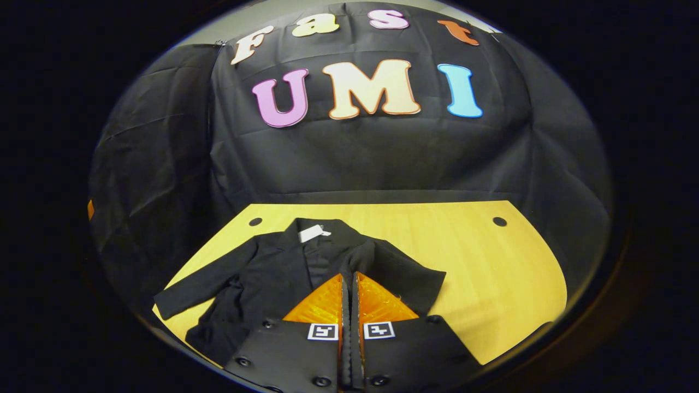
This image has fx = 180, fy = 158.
Depth of the surface at (x=226, y=218) from the viewer? Give it in centimeters. A rough figure will do.
88

Depth of the surface at (x=479, y=193) from the viewer? Give it in centimeters. A rough figure will do.
67

Depth of the surface at (x=458, y=149) from the viewer? Give it in centimeters. A rough figure will do.
58

Depth of the surface at (x=436, y=216) from the viewer? Give it in centimeters. A rough figure will do.
49

Depth of the surface at (x=264, y=266) from the viewer? Give it in centimeters. A rough figure will do.
39

Depth of the surface at (x=232, y=321) from the viewer? Give it in centimeters. A rough figure will do.
22

What is the distance between the camera and the surface at (x=353, y=171)? Give it in centimeters. A rough figure will do.
73

What's the distance between the surface at (x=264, y=266) and the surface at (x=226, y=218)? Give it in centimeters. A rough figure will do.
71

